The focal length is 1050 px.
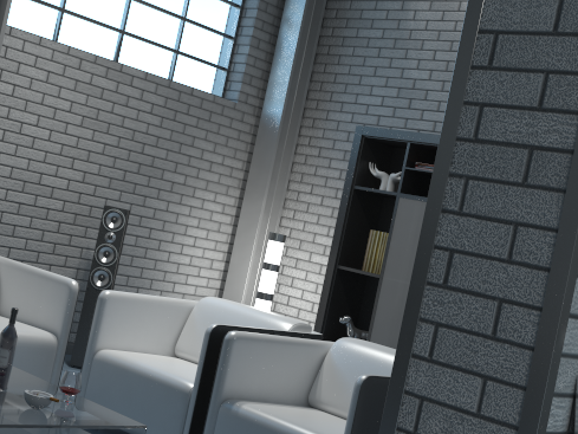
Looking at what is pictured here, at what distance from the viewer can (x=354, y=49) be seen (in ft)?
26.1

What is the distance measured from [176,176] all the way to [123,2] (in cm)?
131

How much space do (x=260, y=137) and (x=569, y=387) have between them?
20.0 feet

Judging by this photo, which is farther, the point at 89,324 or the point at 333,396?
the point at 89,324

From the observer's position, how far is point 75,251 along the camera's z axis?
273 inches

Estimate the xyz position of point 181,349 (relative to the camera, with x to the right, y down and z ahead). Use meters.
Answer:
(-0.56, 0.69, 5.45)

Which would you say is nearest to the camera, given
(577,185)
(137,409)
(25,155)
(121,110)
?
(577,185)

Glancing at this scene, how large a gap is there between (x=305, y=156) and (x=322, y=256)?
31.2 inches

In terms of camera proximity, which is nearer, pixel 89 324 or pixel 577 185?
pixel 577 185

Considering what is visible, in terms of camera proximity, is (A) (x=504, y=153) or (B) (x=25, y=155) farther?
(B) (x=25, y=155)

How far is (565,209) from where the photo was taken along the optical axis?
1937 millimetres

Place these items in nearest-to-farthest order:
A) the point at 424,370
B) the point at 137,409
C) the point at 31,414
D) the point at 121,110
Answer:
the point at 424,370 → the point at 31,414 → the point at 137,409 → the point at 121,110

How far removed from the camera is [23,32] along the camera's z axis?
635 cm

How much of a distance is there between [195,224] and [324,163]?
1.08 metres

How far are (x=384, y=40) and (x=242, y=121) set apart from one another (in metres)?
1.21

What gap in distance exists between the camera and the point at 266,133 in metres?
7.96

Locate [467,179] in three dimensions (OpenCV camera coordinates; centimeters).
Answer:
(34, -7, 207)

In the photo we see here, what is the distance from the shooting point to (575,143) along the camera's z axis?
76.7 inches

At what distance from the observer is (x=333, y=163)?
7.93 m

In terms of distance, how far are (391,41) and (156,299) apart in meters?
3.28

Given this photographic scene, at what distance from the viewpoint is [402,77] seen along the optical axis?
25.1ft

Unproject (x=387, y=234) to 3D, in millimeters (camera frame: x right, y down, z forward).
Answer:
(626, 111, 6912)

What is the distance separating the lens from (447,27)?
7.49 metres
